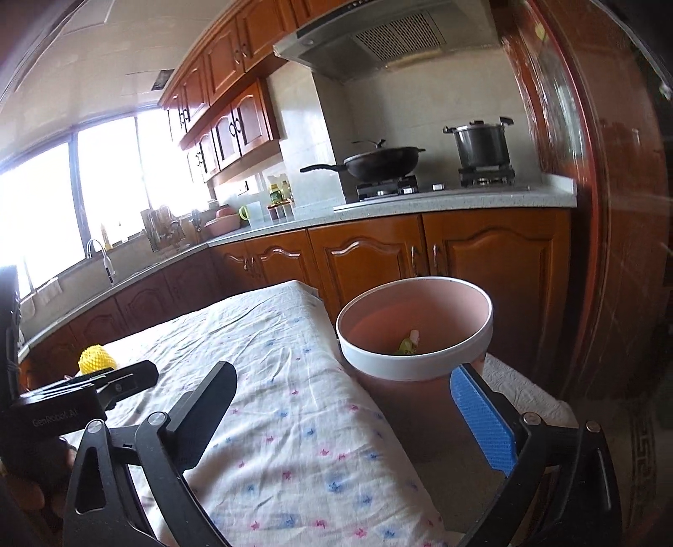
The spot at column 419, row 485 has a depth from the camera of 148 mm.
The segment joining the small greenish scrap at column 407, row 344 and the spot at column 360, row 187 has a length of 794 mm.
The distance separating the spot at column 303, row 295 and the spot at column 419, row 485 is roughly 410 mm.
